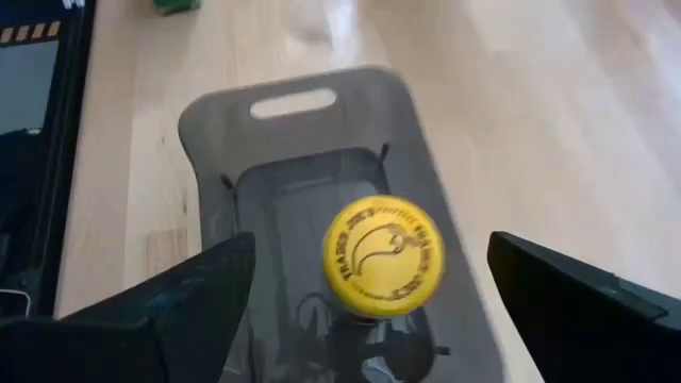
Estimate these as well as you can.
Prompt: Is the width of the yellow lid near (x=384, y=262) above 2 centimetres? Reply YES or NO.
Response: YES

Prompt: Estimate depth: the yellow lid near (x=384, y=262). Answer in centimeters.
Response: In camera coordinates, the yellow lid near (x=384, y=262) has a depth of 13 centimetres.

